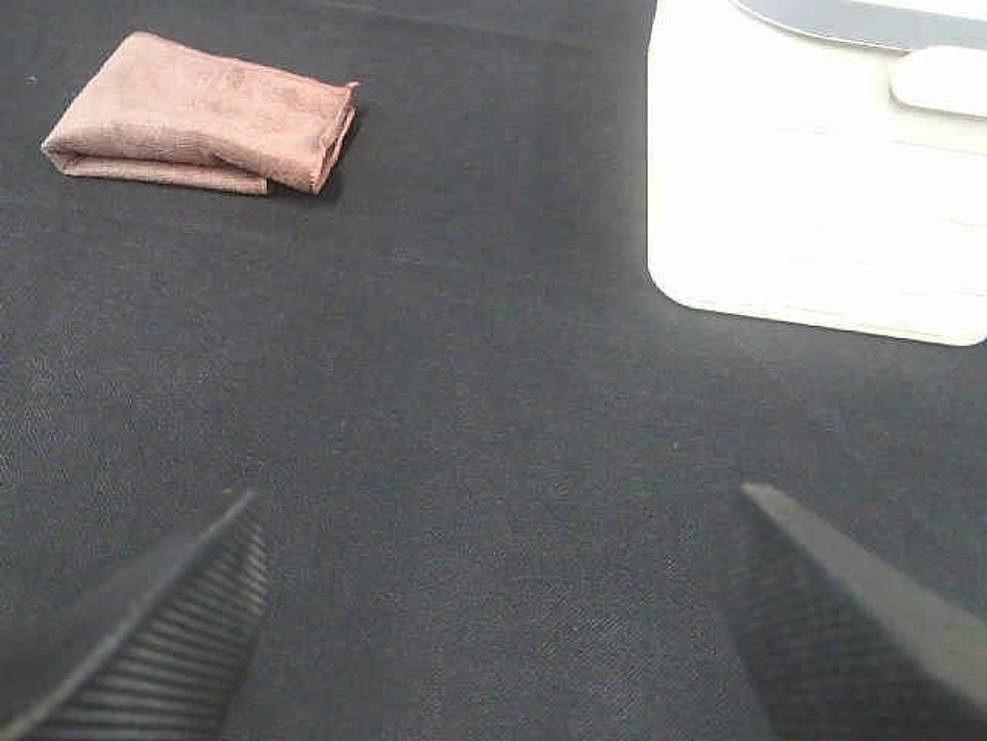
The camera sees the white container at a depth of 34.1 centimetres.
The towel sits 43.4 centimetres from the camera.
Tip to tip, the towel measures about 15.2 centimetres.
